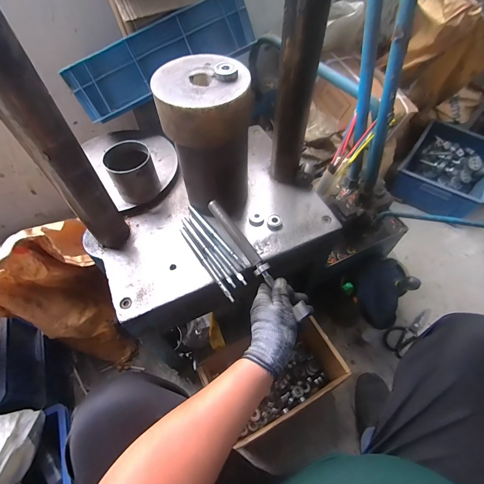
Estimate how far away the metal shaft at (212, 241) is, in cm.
57.2
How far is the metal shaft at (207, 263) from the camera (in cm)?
54.0
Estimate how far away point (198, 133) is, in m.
0.461
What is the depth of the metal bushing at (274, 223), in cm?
59.4
